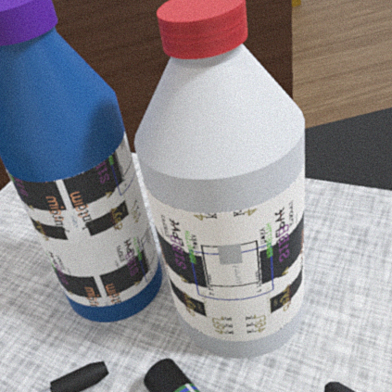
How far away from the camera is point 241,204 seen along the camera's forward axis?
180 millimetres

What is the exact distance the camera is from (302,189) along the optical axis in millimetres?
203

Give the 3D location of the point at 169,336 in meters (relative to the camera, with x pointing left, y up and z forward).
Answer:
(0.014, -0.076, 0.258)

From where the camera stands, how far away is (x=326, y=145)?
37.1 cm

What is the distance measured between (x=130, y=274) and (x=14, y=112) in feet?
0.352

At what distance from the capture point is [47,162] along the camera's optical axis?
0.197 m

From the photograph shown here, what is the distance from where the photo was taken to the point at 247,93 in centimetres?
17.1

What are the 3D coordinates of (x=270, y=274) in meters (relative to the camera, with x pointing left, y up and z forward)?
(-0.031, -0.033, 0.209)

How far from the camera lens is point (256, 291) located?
0.697 ft

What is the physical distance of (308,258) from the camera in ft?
0.949

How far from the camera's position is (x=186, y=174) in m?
0.174
